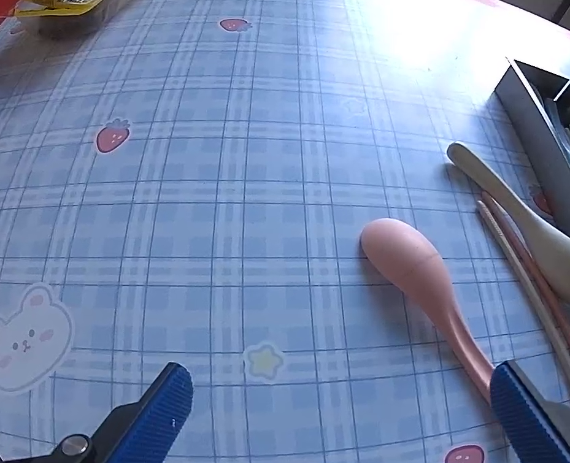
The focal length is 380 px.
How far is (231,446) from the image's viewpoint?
0.502 feet

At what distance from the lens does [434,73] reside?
306 mm

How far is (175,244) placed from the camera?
0.200 meters

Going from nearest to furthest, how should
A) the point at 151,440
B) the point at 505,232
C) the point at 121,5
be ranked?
1. the point at 151,440
2. the point at 505,232
3. the point at 121,5

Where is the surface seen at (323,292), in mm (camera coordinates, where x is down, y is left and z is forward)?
(32, -20, 195)

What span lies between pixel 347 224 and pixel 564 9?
5.234ft

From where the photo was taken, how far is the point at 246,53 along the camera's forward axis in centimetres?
28.8

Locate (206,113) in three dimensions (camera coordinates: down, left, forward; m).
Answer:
(-0.081, 0.056, 0.249)

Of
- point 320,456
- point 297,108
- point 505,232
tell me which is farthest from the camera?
point 297,108

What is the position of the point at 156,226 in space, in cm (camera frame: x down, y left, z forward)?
(-0.4, 7.3, 20.5)

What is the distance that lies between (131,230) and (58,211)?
0.055m

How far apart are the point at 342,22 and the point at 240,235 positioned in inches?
9.98

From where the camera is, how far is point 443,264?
19.0 centimetres

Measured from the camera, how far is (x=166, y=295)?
0.611 feet

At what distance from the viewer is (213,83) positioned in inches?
10.46

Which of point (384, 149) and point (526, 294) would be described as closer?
point (526, 294)

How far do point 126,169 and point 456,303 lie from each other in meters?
0.210

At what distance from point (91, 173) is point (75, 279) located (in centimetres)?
7.1

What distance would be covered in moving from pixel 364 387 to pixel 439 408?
4.3 centimetres

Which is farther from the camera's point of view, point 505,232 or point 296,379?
point 505,232

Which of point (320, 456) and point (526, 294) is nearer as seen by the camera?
point (320, 456)

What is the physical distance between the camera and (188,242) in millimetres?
202

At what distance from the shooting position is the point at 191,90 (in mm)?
260
